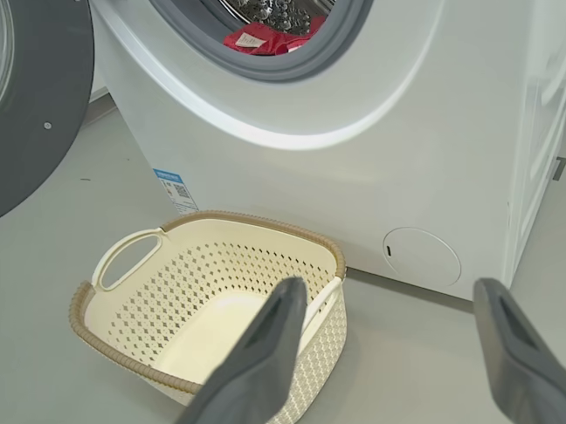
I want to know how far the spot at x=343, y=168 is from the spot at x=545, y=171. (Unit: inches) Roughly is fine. Roughly 13 inches in a straight line.
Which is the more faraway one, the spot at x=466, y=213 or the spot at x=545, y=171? The spot at x=545, y=171 is more distant.
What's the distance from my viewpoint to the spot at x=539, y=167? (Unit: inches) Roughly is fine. Close to 20 inches.
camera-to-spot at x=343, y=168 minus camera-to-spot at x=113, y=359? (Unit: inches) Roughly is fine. About 3 inches further away.
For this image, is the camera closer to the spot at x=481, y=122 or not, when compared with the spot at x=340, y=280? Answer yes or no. yes
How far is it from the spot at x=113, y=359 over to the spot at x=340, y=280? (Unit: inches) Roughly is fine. I get 9 inches.
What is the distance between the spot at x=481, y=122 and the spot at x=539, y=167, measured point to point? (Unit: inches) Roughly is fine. It's about 8 inches.
